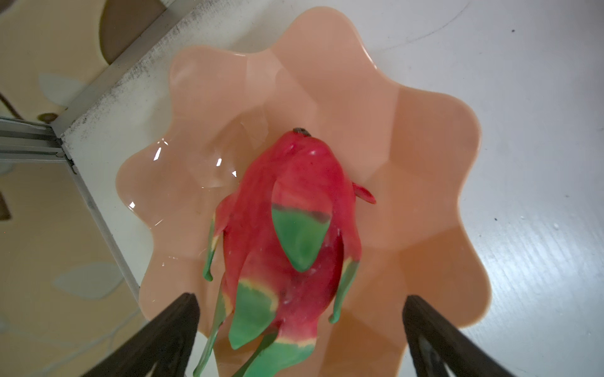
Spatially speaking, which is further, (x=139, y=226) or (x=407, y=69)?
(x=139, y=226)

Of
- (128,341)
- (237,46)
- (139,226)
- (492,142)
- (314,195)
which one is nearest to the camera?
(128,341)

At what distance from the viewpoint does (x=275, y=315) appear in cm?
10.6

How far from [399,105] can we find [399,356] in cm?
15.5

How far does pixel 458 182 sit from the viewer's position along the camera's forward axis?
12.4 cm

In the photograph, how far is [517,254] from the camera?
0.171m

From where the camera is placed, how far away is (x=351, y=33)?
12.1cm

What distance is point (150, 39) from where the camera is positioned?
237 mm

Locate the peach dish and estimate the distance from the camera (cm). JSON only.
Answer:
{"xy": [425, 130], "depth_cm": 12.7}

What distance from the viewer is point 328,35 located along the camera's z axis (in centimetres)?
12.4

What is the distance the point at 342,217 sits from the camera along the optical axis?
110 mm

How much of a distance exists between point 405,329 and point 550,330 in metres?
0.183

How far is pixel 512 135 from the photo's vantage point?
165mm

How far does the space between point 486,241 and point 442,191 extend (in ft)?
0.289

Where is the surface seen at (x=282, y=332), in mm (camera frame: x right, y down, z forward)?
(-10, 72, 112)

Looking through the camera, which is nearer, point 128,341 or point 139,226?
point 128,341

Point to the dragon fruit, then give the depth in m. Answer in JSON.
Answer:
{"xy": [294, 202], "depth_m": 0.096}

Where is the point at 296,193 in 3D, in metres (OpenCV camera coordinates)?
(-0.002, 0.002, 0.099)

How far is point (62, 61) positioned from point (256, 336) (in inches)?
12.86
